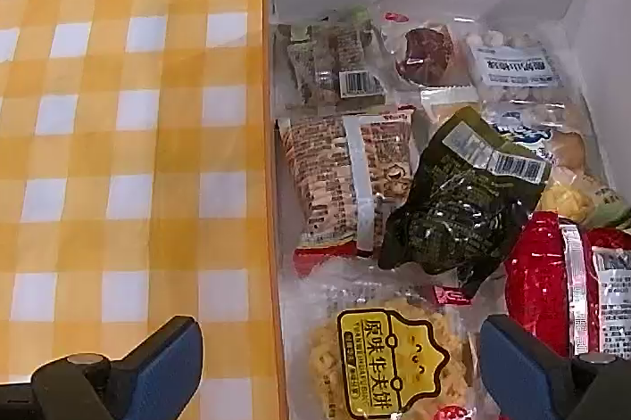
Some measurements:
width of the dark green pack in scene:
6.0 cm
